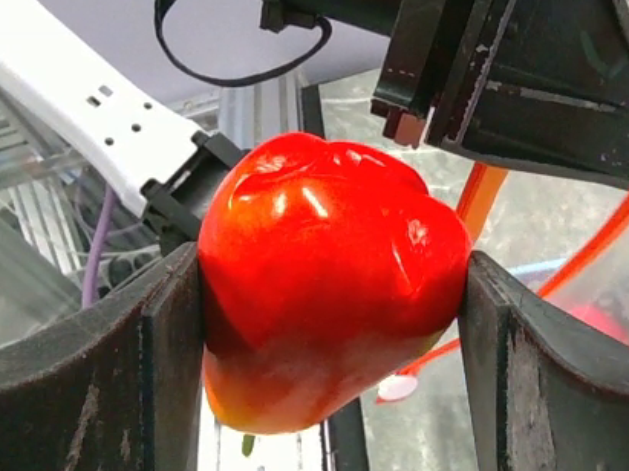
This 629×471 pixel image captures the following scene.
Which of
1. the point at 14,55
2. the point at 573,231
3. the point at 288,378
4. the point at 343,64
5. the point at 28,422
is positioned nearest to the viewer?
the point at 28,422

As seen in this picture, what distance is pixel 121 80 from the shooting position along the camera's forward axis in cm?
38.1

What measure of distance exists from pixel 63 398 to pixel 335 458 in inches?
14.28

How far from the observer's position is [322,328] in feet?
0.401

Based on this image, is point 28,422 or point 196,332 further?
point 196,332

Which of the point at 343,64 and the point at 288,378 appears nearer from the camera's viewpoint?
the point at 288,378

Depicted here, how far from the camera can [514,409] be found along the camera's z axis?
100 millimetres

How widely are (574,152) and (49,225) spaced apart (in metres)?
1.005

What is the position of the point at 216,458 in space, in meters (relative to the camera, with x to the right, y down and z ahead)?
(-0.067, 0.153, 0.434)

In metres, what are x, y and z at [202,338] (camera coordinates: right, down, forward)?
(-0.025, 0.023, 0.139)

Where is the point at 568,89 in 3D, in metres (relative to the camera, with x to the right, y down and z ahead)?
(0.071, -0.041, 0.161)

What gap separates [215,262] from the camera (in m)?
0.126

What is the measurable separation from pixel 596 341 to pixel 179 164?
1.074ft

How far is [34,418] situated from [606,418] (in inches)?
2.44

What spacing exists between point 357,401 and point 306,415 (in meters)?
0.297

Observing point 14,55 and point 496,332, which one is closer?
point 496,332

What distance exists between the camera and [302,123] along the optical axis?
0.633 metres

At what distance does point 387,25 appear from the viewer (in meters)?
0.160

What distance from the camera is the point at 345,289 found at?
0.389 feet

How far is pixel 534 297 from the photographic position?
4.13 inches

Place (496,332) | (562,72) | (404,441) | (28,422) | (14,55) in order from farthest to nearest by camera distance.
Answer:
1. (404,441)
2. (14,55)
3. (562,72)
4. (496,332)
5. (28,422)

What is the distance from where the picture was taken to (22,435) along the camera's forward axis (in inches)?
2.68

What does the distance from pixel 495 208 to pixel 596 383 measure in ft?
1.441
